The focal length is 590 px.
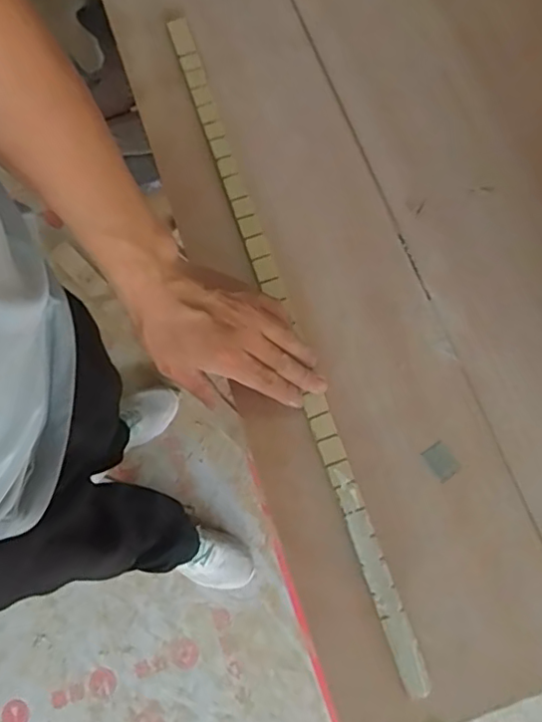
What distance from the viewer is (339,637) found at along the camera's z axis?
45.9cm

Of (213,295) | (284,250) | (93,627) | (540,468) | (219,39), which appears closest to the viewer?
(213,295)

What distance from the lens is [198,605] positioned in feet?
3.854

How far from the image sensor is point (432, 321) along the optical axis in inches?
21.09

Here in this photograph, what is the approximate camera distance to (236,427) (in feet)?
4.141

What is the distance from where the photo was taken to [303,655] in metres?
1.137

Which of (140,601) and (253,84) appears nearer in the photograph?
(253,84)

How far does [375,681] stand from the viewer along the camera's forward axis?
44.8cm

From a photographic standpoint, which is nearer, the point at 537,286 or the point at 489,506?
the point at 489,506

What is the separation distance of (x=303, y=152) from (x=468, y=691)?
49.3 centimetres

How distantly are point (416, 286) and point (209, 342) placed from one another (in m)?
0.216

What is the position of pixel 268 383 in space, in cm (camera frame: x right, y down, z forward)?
(-0.2, 1.9, 47.6)

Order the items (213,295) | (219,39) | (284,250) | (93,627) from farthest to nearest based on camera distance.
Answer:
(93,627) > (219,39) > (284,250) > (213,295)

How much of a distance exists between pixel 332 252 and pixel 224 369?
17.3cm

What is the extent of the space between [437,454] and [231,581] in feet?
2.470

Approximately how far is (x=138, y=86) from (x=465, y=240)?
0.373m

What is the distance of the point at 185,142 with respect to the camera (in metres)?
0.594

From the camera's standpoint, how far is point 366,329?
1.750 ft

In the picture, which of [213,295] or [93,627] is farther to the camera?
[93,627]

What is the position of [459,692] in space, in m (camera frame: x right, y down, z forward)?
(0.143, 0.252, 0.448)

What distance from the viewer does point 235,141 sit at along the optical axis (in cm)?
58.0

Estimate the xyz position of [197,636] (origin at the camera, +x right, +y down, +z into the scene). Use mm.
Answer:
(-144, 543, 1160)

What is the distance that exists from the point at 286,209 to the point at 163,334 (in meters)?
0.198
